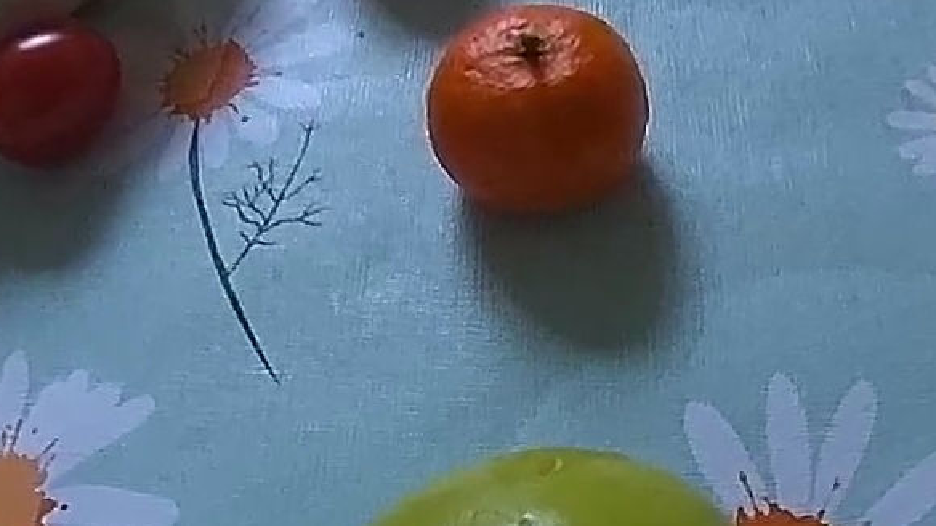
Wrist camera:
**If you reflected this image in a mirror held along its bottom edge, would the reflection show the cherry tomato @ (42,90) to the left or right of the tangerine @ (540,105)?**
Left.

**If the cherry tomato @ (42,90) gets towed away from the middle of the image, which side goes first, right or left?**
Left.

